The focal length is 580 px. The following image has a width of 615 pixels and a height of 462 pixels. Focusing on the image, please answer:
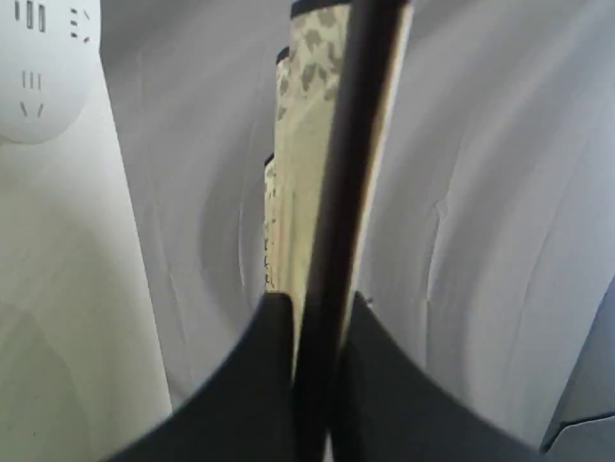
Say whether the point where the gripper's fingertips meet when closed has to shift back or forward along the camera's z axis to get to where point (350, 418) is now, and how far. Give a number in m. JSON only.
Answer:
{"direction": "back", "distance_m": 0.051}

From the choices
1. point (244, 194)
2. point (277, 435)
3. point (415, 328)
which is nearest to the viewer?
point (277, 435)

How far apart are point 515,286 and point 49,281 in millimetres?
1338

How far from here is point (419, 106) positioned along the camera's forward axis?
4.112 ft

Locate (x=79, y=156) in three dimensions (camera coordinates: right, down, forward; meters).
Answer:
(-0.152, -0.050, 0.381)

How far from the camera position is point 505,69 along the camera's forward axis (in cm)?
120.4

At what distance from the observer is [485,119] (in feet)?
4.134

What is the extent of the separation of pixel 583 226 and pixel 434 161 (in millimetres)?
399

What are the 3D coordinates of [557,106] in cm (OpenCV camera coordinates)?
(52.6, -26.3, 121.8)

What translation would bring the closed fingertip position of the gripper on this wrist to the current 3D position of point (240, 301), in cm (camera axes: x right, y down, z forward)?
(-17.6, 16.1, 140.1)

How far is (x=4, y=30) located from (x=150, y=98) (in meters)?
1.018

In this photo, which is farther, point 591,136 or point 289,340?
point 591,136

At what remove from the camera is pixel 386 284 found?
1.515 meters

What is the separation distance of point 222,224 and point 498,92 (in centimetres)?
69.9

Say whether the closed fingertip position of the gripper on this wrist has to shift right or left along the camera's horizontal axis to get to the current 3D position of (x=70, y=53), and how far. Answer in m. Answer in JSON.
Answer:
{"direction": "left", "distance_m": 0.125}

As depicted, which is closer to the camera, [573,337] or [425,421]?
[425,421]

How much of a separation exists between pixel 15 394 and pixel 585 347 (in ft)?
5.785

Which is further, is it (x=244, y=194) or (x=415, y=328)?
(x=415, y=328)

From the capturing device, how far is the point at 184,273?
148.6cm

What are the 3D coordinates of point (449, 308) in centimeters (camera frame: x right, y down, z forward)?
(37.0, 20.1, 153.1)

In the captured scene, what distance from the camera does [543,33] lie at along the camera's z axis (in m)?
1.162

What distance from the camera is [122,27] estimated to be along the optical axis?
1128mm

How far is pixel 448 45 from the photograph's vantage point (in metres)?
1.174

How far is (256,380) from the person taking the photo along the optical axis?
83mm

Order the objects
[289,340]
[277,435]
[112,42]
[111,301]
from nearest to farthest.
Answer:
[277,435] → [289,340] → [111,301] → [112,42]

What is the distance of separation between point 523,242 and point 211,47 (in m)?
0.858

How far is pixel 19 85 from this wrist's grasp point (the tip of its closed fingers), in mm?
208
